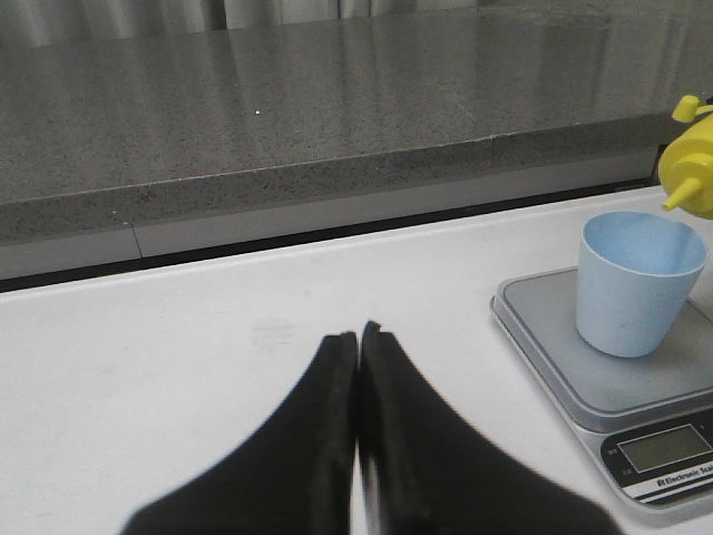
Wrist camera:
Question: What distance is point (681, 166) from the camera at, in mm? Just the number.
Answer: 323

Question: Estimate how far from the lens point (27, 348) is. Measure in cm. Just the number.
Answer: 47.4

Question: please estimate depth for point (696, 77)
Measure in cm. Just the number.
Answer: 68.4

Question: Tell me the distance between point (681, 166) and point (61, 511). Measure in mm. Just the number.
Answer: 436

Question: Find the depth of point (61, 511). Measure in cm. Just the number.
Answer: 35.0

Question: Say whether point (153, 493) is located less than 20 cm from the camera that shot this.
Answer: no

